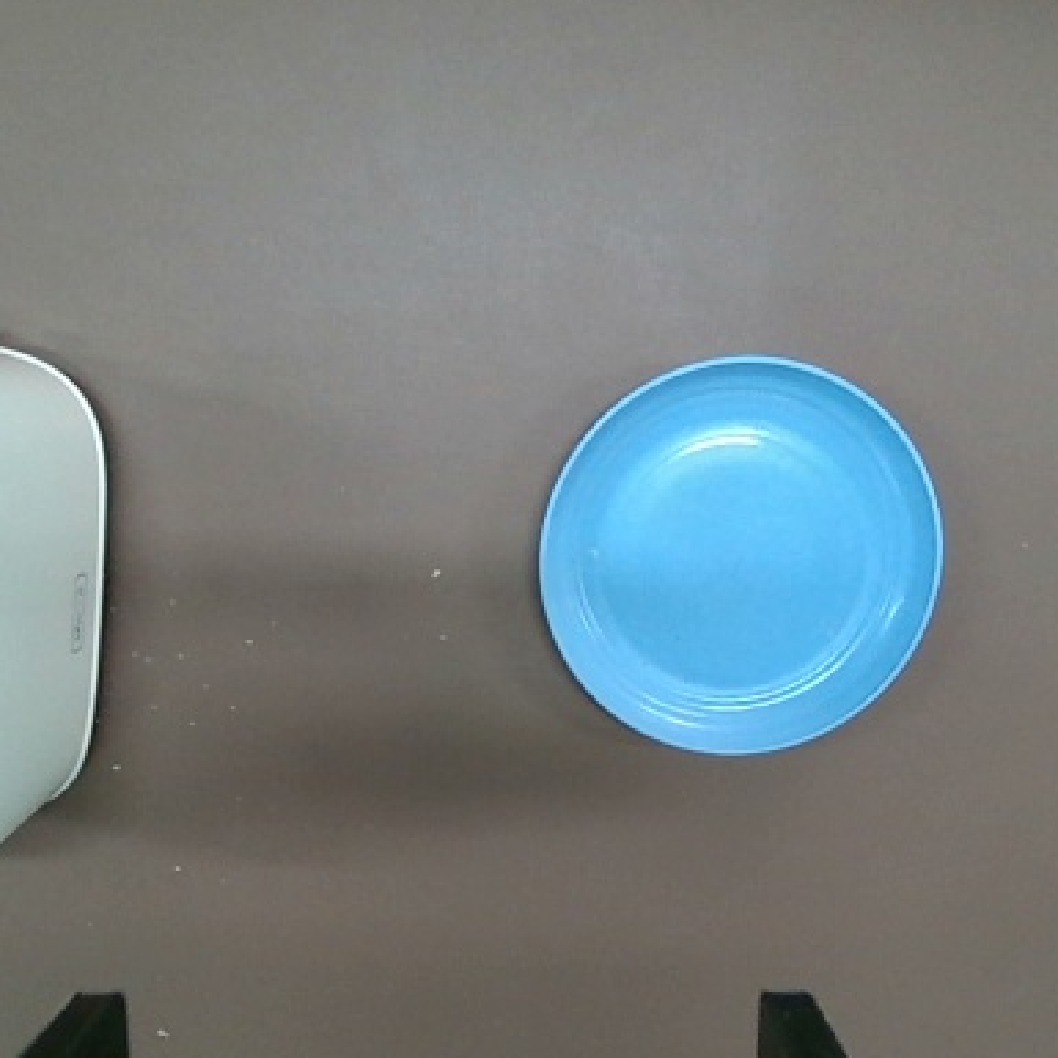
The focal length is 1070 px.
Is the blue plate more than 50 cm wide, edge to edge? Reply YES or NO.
NO
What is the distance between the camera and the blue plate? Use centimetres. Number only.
53.8
